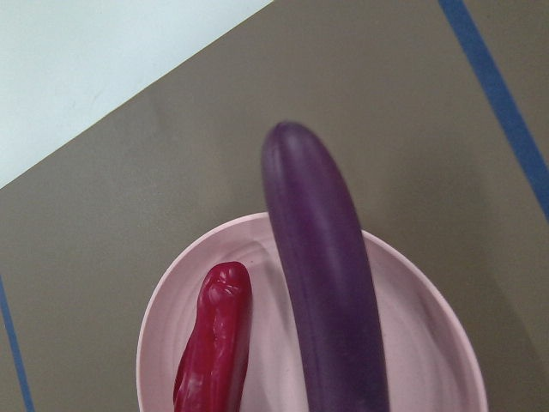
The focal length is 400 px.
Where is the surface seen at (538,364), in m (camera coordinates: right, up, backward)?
(0.130, -0.077, -0.196)

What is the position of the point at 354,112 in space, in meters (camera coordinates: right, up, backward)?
(0.047, 0.056, -0.233)

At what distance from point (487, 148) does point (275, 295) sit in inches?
5.70

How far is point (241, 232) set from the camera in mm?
236

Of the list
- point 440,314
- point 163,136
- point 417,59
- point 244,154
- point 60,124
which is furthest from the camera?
point 60,124

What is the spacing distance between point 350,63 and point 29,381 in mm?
361

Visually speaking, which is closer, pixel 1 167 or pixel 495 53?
pixel 495 53

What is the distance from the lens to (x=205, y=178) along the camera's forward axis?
273 millimetres

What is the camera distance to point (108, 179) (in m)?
0.307

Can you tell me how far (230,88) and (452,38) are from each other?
0.136 metres

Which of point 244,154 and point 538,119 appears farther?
point 244,154

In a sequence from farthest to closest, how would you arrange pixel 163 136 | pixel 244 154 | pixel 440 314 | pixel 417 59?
pixel 163 136 → pixel 244 154 → pixel 417 59 → pixel 440 314

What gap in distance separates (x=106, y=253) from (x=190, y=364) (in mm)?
122

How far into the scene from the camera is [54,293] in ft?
1.078

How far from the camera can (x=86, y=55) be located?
454 millimetres

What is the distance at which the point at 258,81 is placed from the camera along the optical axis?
25.8 cm

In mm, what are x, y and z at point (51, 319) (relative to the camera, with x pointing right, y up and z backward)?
(-185, -93, -330)

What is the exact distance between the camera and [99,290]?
1.016ft

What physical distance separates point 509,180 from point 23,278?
1.223 ft

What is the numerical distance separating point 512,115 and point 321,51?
4.39 inches

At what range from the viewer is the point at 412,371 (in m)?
0.214

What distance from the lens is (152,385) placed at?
0.842ft

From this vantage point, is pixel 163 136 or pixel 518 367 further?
pixel 163 136
